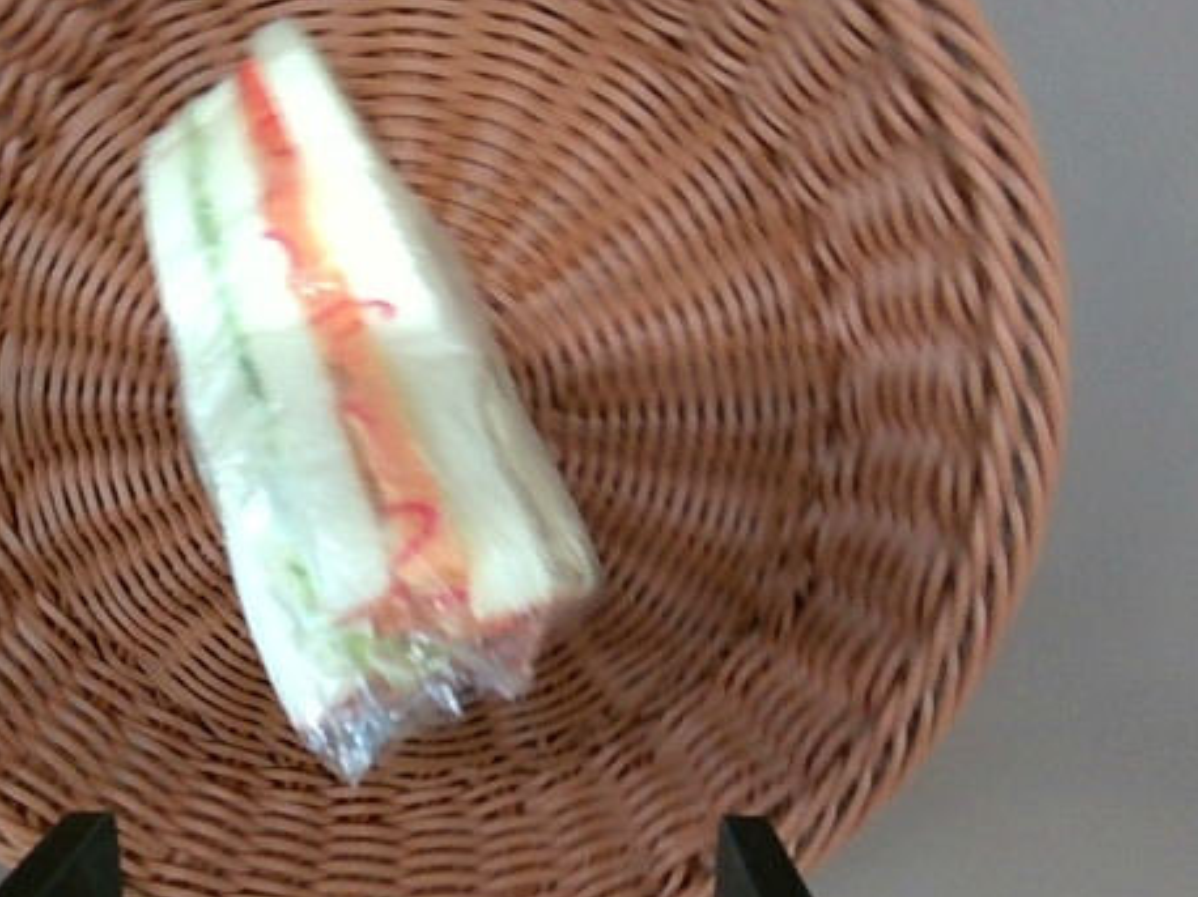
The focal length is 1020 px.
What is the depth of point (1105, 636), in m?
0.286
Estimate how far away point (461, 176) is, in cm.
25.1
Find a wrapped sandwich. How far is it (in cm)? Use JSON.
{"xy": [351, 479], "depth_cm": 18.6}
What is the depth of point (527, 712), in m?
0.283
